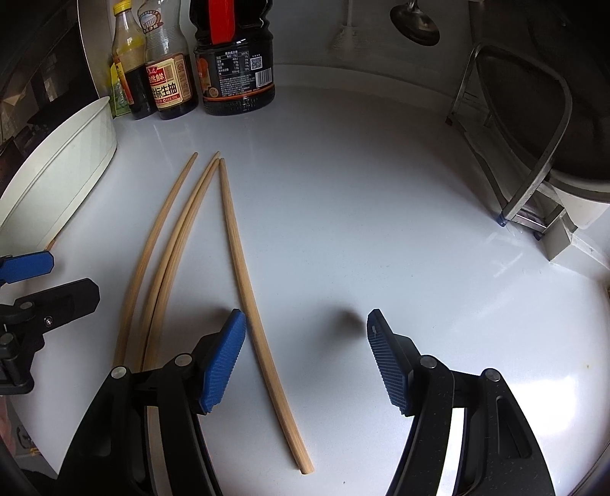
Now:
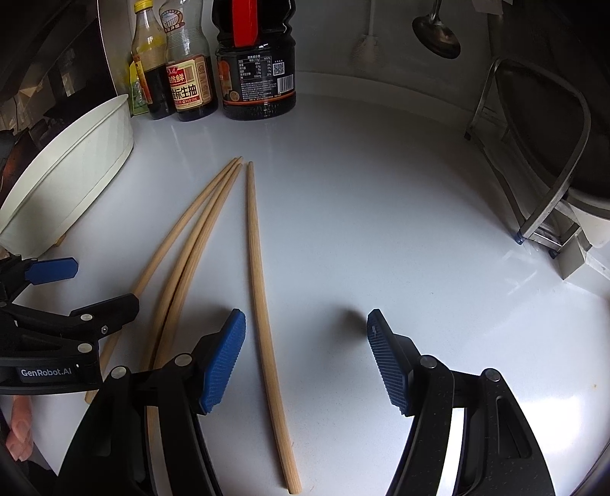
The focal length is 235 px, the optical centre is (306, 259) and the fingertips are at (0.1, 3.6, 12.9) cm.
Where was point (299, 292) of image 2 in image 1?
[288, 290]
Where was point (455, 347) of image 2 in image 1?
[442, 332]
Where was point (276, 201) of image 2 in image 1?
[259, 197]
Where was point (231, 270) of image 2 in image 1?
[214, 269]
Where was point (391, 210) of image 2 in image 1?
[374, 199]
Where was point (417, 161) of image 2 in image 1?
[397, 148]
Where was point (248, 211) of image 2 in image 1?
[224, 208]
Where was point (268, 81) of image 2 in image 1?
[247, 76]
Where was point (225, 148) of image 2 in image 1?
[207, 144]
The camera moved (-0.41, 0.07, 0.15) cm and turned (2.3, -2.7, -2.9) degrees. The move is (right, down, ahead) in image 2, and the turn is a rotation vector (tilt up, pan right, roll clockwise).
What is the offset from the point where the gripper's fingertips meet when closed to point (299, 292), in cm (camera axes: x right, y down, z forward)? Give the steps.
Match in image 1: (288, 290)
Lens distortion: small
With the camera's turn undone = (288, 290) rotated by (-2.3, 2.7, 2.9) degrees = (297, 299)
Parallax in y = 299 - 292 = 7 px, too small to triangulate
Depth by eye: about 13.4 cm
Right of the camera = (x - centre x) * depth / focal length = (299 - 306) * 13.4 / 235 = -0.4 cm
Down from the camera = (y - centre y) * depth / focal length = (292 - 259) * 13.4 / 235 = 1.9 cm
Offset = (right, down, depth) - fingertips = (-0.4, 1.9, 13.4) - (0.1, 3.6, 12.9) = (-0.5, -1.7, 0.5) cm
If I closed now, would that point be between the fingertips? maybe
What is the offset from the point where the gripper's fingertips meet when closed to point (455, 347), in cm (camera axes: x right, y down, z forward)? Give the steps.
Match in image 1: (442, 332)
Lens distortion: too large to triangulate
Depth by eye: about 11.4 cm
Right of the camera: about 9.0 cm
Down from the camera: about 5.3 cm
Offset = (right, down, depth) - fingertips = (9.0, 5.3, 11.4) - (0.1, 3.6, 12.9) = (8.9, 1.7, -1.5) cm
If I closed now, would that point be between the fingertips? no
